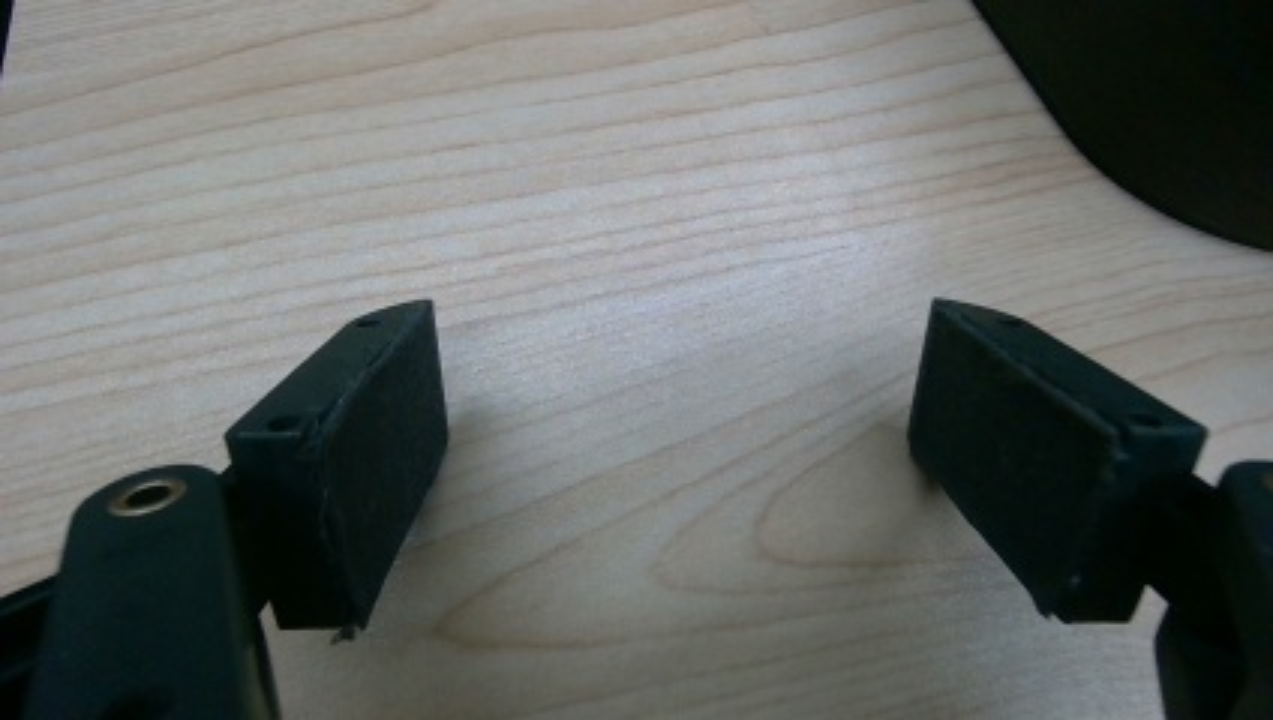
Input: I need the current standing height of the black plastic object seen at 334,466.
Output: 3.6 cm
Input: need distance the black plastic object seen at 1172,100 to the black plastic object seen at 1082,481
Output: 10.1 cm
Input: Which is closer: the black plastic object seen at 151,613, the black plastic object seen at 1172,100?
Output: the black plastic object seen at 151,613
